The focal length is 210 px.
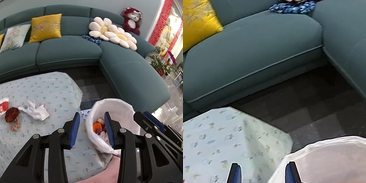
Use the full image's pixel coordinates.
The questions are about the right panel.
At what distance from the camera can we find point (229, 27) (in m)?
1.16

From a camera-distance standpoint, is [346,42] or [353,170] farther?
[346,42]

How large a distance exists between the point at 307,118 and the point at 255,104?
1.091 feet

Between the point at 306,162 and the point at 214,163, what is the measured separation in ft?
0.66

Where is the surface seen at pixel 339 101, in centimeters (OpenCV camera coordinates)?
(33.8, 4.7, 105.9)

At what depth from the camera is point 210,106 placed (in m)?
0.95

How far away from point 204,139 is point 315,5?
3.013 feet

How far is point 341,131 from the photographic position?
91.5 centimetres

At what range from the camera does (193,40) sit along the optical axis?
1130mm

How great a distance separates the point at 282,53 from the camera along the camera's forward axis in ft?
2.98

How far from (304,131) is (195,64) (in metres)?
0.61

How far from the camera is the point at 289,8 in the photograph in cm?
105.3

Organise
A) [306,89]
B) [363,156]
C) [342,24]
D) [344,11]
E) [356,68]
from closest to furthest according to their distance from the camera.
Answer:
[363,156] → [356,68] → [342,24] → [344,11] → [306,89]

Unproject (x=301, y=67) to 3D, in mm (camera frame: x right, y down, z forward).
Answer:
(123, -115, 978)

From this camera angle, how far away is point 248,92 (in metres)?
0.97

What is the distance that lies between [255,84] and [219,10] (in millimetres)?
617

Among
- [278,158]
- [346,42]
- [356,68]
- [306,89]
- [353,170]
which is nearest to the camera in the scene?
[353,170]

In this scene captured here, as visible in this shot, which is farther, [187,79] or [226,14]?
[226,14]

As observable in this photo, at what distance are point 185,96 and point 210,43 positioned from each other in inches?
13.05

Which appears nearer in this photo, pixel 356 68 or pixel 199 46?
pixel 356 68

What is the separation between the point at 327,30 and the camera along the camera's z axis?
88.5 centimetres

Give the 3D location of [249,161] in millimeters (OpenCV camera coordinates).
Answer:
(-50, 139, 405)

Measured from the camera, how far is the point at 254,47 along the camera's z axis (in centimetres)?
91.4
